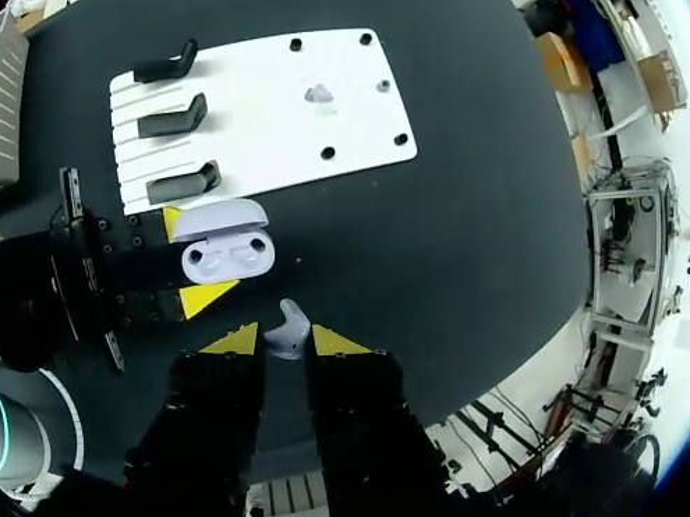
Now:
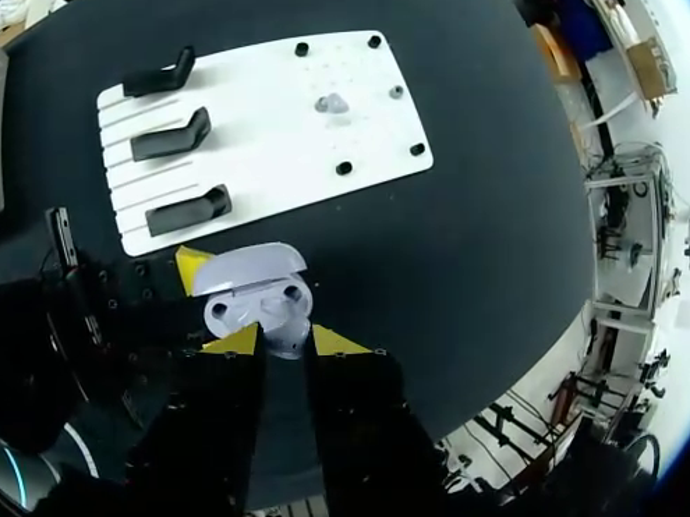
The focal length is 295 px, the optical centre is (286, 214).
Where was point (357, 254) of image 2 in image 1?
[338, 234]
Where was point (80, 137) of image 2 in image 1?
[92, 117]
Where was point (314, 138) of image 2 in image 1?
[301, 125]
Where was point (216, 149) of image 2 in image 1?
[213, 131]
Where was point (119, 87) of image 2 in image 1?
[130, 73]
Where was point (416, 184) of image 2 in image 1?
[399, 174]
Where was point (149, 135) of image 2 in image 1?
[154, 117]
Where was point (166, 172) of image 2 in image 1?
[167, 150]
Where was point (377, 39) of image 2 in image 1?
[368, 37]
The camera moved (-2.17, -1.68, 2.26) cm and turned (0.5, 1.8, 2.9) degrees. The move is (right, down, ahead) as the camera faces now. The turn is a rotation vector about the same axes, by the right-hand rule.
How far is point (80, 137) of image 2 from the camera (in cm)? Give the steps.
Match in image 1: (92, 117)
Lens distortion: too large to triangulate
Depth: about 22.8 cm
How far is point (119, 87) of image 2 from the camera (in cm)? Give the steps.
Match in image 1: (130, 73)
Lens distortion: too large to triangulate
Depth: about 22.6 cm
